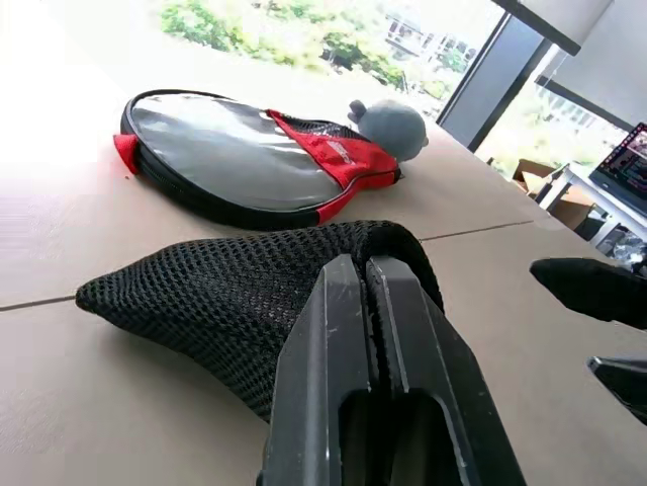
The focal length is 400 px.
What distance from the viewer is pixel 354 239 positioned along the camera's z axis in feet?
0.35

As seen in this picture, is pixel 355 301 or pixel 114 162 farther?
pixel 114 162

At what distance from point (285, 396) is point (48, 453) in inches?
4.80

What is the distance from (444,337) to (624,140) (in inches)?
43.43

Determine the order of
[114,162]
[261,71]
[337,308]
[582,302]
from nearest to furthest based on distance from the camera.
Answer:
[337,308]
[582,302]
[114,162]
[261,71]

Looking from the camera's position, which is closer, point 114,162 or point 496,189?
point 114,162

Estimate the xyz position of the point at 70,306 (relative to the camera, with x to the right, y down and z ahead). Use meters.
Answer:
(-0.113, 0.028, 0.178)

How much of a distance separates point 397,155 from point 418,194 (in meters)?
0.06

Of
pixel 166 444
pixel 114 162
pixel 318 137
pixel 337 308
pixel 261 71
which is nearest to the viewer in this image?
pixel 337 308

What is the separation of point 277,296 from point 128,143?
208 millimetres

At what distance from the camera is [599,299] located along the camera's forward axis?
212mm

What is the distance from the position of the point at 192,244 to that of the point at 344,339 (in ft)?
0.36

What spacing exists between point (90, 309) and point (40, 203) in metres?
0.09

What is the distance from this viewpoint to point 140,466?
14.1cm

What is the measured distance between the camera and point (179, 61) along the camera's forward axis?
468mm

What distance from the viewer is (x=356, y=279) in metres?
0.08

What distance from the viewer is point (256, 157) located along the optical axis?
333mm

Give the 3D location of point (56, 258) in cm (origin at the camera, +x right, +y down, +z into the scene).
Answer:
(-13.0, 0.7, 19.3)

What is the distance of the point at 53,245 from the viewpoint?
198 mm

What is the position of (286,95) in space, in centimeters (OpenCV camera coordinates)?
(-4.9, -20.0, 53.8)

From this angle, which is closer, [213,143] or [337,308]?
[337,308]

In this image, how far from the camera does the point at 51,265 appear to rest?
0.621ft

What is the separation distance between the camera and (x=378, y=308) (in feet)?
0.24
